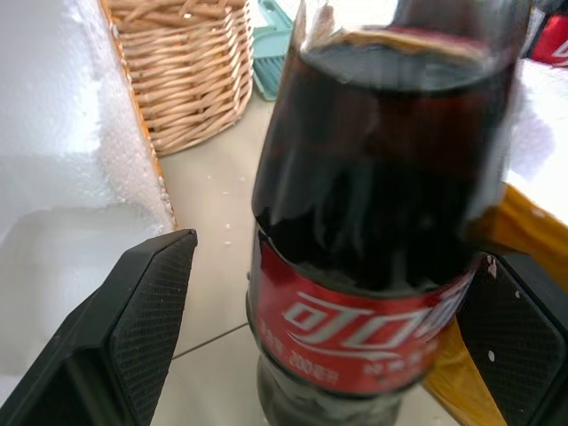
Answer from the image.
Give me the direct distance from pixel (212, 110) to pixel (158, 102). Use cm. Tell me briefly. Around 4.0 cm, point to point.
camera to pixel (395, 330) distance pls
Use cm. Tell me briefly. It's about 6.8 cm away.
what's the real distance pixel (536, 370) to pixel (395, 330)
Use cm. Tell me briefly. I'd say 2.5 cm.
